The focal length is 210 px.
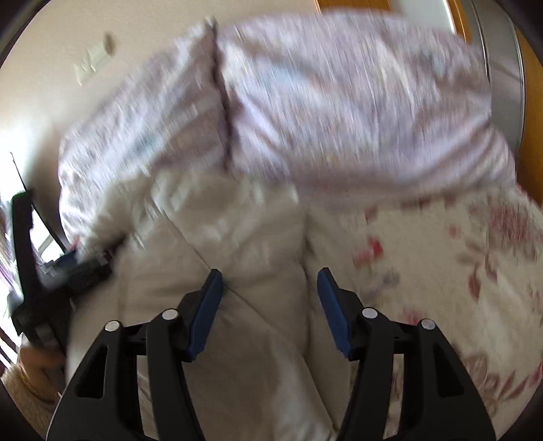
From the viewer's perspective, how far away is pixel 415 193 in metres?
0.25

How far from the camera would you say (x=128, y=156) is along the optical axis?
0.32m

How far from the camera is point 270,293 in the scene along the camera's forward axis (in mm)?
108

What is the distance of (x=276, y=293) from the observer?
0.11m

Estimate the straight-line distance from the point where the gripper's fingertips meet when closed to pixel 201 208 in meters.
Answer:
0.07

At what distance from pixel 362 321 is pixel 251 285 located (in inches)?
2.48

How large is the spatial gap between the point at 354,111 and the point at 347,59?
0.08 metres

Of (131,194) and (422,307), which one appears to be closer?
(422,307)

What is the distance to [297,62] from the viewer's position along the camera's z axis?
0.758ft

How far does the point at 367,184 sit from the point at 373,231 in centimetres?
7.3

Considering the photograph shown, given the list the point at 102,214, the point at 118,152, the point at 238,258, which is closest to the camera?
the point at 238,258

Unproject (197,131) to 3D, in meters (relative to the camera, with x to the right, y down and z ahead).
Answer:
(-0.117, -0.141, 0.297)

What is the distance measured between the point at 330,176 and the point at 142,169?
12.14 inches

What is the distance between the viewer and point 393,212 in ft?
0.82

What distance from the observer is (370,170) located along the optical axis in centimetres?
26.2

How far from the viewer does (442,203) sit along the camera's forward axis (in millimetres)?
233

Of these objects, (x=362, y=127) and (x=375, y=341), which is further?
(x=362, y=127)

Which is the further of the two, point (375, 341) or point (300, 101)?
point (300, 101)

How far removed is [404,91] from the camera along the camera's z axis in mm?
197

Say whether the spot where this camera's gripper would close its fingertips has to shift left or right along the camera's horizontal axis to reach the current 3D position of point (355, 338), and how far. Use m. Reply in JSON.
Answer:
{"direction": "right", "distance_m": 0.030}

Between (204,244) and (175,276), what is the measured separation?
2.8cm

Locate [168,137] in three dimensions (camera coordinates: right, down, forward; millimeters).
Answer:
(-166, -135, 291)

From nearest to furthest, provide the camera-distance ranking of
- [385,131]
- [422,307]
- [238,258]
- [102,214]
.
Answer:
[238,258] < [422,307] < [102,214] < [385,131]

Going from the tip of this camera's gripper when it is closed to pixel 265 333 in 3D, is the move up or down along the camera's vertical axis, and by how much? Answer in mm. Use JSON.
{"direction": "down", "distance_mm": 21}

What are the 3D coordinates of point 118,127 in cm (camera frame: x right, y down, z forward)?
(-30.8, -18.9, 30.9)

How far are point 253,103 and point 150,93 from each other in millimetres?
198

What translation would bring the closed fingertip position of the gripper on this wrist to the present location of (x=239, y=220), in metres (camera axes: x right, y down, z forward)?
(-0.022, -0.037, 0.010)
